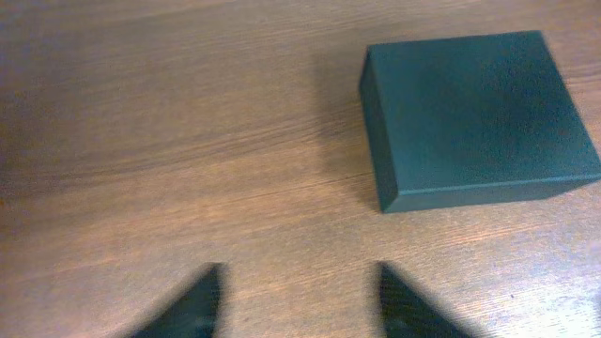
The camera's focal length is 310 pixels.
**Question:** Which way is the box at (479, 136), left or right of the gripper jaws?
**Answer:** right

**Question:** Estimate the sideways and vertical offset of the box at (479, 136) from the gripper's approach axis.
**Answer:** 180mm to the right and 33mm down

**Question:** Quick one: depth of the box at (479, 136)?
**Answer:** 306mm

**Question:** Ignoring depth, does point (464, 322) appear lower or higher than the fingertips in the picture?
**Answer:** lower

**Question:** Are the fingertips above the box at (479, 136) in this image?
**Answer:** no

